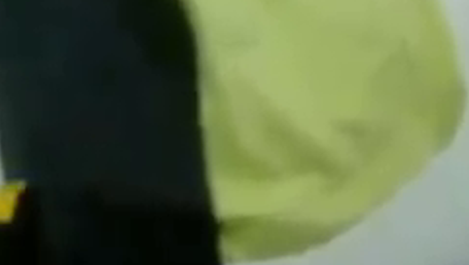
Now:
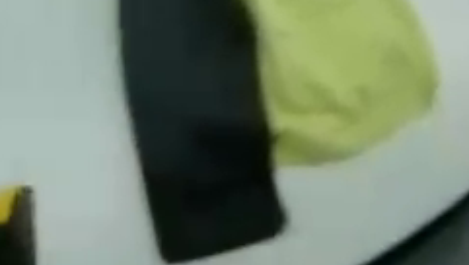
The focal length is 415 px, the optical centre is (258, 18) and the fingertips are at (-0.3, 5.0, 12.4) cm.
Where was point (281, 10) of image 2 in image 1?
out of view
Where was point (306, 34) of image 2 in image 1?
[273, 34]
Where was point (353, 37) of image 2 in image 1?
[343, 30]
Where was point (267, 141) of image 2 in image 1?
[213, 231]
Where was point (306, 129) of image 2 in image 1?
[271, 208]
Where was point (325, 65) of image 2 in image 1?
[300, 90]
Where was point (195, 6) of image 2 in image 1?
[105, 2]
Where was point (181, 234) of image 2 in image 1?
out of view
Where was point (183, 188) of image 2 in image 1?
out of view
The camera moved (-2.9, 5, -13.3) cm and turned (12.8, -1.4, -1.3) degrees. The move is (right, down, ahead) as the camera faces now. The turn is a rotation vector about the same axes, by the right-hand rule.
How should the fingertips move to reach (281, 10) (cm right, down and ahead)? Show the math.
Match in image 1: out of view, so can't triangulate
Depth ≈ 38.4 cm
Right of the camera = (x − centre x) × depth / focal length = (281 − 258) × 38.4 / 415 = 2.1 cm
Down from the camera = (y − centre y) × depth / focal length = (10 − 18) × 38.4 / 415 = -0.7 cm
From the fingertips = (right, down, depth) − fingertips = (2.1, -0.7, 38.4) − (-0.3, 5.0, 12.4) = (2.4, -5.7, 26.0) cm
Between the fingers? no
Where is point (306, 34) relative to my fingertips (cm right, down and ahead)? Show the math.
Match in image 1: (273, 34)
Lens distortion: small
Corrected for the turn = (273, 34) rotated by (-12.8, 1.4, 1.3) degrees = (282, 130)
Parallax in y = 130 − 34 = 96 px
Pixels from centre = 130 − 18 = 112 px
Depth = (focal length × move down − pixels from centre × move ahead) / parallax = (415 × 5 − 112 × (-13.3)) / 96 = (2075 − (-1489.6)) / 96 = 3564.6 / 96 = 37.1 cm
Right of the camera = (x − centre x) × depth / focal length = (306 − 258) × 37.1 / 415 = 4.3 cm
Down from the camera = (y − centre y) × depth / focal length = (34 − 18) × 37.1 / 415 = 1.4 cm
From the fingertips = (right, down, depth) − fingertips = (4.3, 1.4, 37.1) − (-0.3, 5.0, 12.4) = (4.6, -3.6, 24.7) cm
Between the fingers? no
